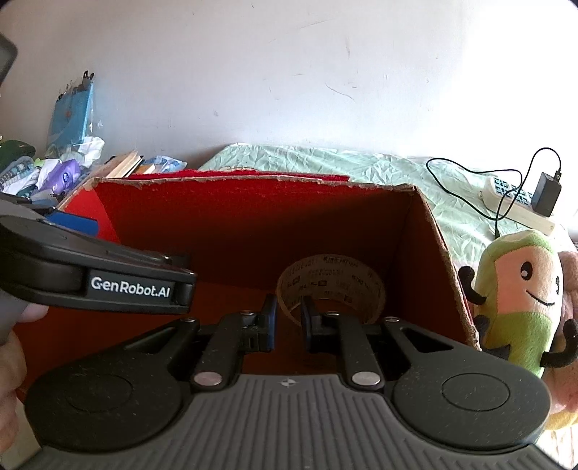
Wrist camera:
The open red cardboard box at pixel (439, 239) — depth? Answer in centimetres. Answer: Around 13.6 cm.
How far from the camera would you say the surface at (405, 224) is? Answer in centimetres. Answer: I'd say 18.9 cm.
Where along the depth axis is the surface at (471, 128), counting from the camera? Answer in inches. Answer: That's 17.9 in.
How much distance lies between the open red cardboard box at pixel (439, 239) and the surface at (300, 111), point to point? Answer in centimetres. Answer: Roughly 48.4 cm in a straight line.
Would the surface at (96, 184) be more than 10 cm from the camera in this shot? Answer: yep
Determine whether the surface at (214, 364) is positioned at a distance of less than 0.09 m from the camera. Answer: yep
